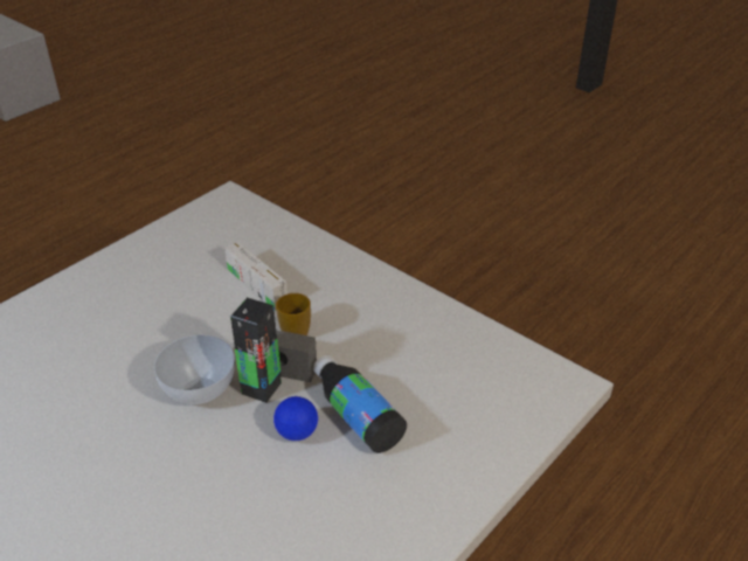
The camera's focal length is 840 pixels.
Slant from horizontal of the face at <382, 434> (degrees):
89
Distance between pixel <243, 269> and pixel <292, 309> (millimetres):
121
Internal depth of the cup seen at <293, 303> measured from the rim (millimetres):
55
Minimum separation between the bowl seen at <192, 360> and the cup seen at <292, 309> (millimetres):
89
